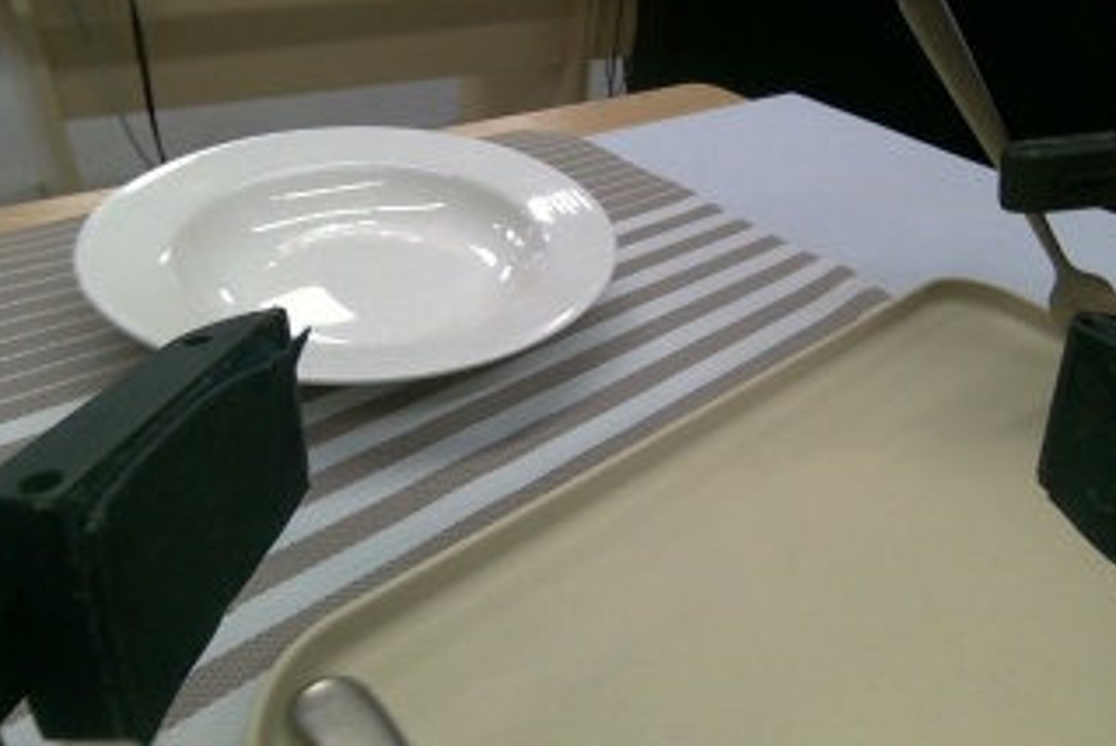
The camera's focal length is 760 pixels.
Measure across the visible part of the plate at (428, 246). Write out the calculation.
Actual span ~ 20.3 cm
Edges: (75, 255), (613, 255)
Apparent span = 613 - 75 = 538 px
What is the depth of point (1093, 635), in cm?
22.6
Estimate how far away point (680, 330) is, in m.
0.344
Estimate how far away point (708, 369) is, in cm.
32.1
